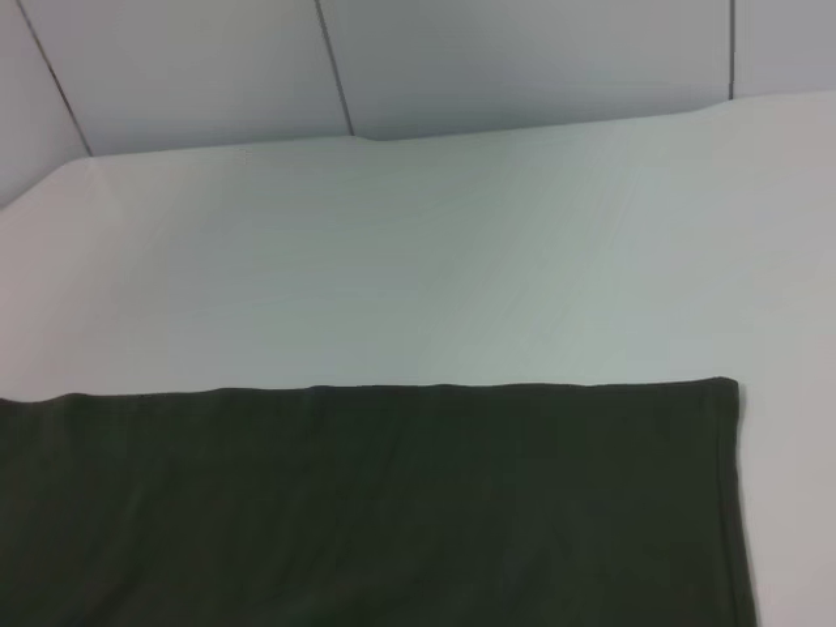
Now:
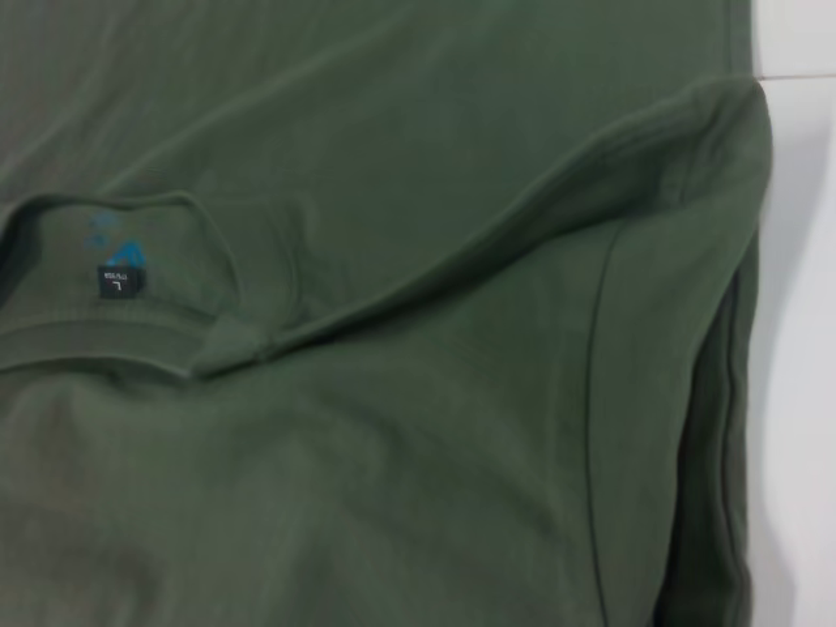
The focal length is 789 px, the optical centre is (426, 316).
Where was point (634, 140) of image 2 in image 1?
out of view
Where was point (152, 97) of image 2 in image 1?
[166, 591]
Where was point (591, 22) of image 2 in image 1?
[607, 594]
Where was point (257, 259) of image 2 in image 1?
out of view
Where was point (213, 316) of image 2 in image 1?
out of view
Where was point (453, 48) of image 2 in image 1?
[475, 595]
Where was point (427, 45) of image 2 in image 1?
[449, 584]
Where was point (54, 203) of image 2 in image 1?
out of view
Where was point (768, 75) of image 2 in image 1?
out of view
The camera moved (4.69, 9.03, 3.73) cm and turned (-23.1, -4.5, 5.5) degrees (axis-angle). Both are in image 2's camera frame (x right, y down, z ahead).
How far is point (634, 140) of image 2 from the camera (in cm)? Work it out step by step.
Same point in image 1: out of view, so can't triangulate
Depth ≈ 26.2 cm
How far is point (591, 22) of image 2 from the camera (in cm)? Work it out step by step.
Same point in image 1: (607, 594)
Lens distortion: small
With the camera's turn undone = (607, 594) rotated by (23.1, 4.5, -5.5) degrees = (673, 247)
Shift in y = 247 − 22 = 225 px
Pixels from centre = 247 − 316 = -69 px
Depth = (focal length × move down − pixels from centre × move ahead) / shift = (789 × 9.03 − (-69) × 3.73) / 225 = (7124.67 − (-257.37)) / 225 = 7382.04 / 225 = 32.8 cm
